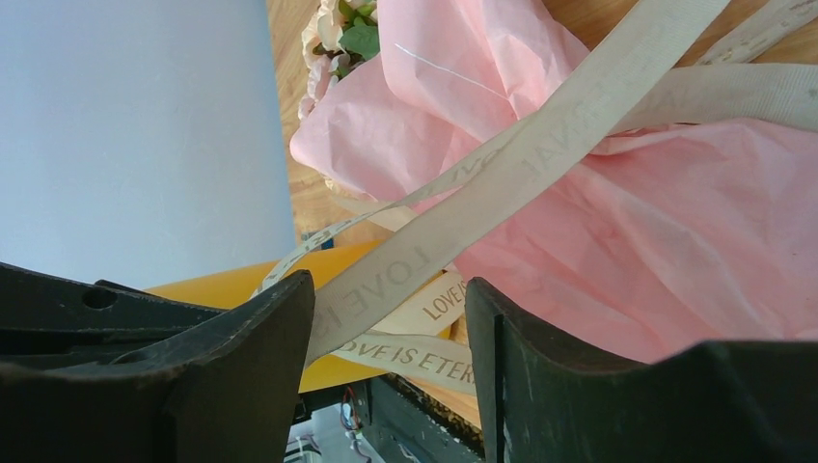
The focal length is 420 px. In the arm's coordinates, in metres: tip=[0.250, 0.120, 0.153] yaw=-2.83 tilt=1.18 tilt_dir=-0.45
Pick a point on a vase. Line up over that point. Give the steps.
Vase: pixel (231, 275)
Going straight down, the gripper lands at: (388, 279)
Gap right in the picture ~ -0.194 m
Gap up in the picture ~ -0.044 m
Picture right, in the arm's axes = (cos(yaw), sin(yaw)) = (cos(-2.83), sin(-2.83)) = (-0.952, -0.307)
Picture up, in the arm's axes = (-sin(yaw), cos(yaw)) = (0.307, -0.952)
Move = gap right * picture right + gap up * picture up = -0.194 * (-0.952, -0.307) + (-0.044) * (0.307, -0.952) = (0.171, 0.101) m
Goal = tip + move = (0.250, 0.120) + (0.171, 0.101) = (0.421, 0.221) m
Distance to move = sqrt(0.171**2 + 0.101**2) = 0.199 m
Lined up to begin with (within 0.02 m)? 0.199 >= 0.02, so no
